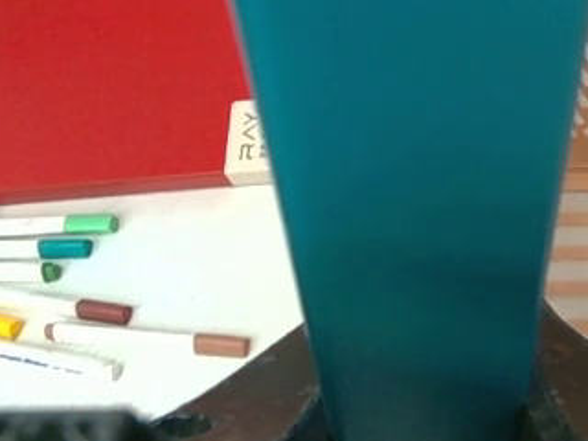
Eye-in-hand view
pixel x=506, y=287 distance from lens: 7.0 cm
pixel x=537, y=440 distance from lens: 7.8 cm
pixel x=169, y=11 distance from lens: 60.8 cm
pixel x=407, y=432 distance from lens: 8.9 cm
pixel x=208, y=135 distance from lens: 54.0 cm
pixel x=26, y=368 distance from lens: 51.0 cm
